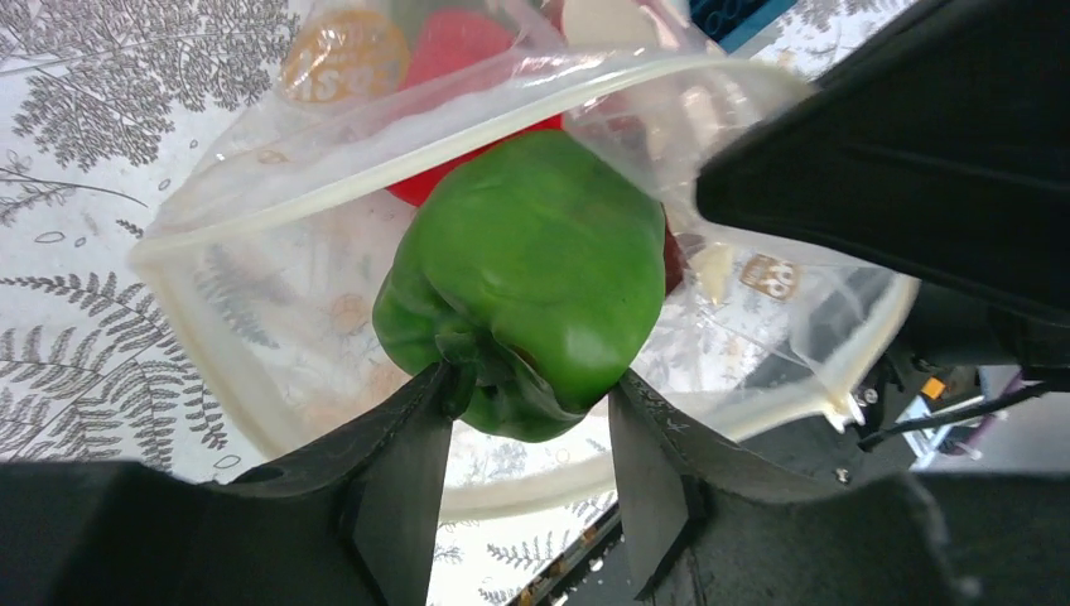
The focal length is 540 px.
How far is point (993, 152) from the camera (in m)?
0.096
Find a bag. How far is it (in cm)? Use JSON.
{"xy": [261, 255], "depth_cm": 23.4}
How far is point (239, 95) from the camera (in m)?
0.240
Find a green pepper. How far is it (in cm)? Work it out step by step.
Pixel: (521, 296)
Opposite edges: (422, 207), (628, 363)
Apparent size = √((628 - 422)² + (363 - 207)²) = 258 px
Real size ≈ 6.1 cm
Distance from the camera = focal length × real size / apparent size = 540 × 6.1 / 258 = 12.8 cm
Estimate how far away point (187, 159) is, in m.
0.228
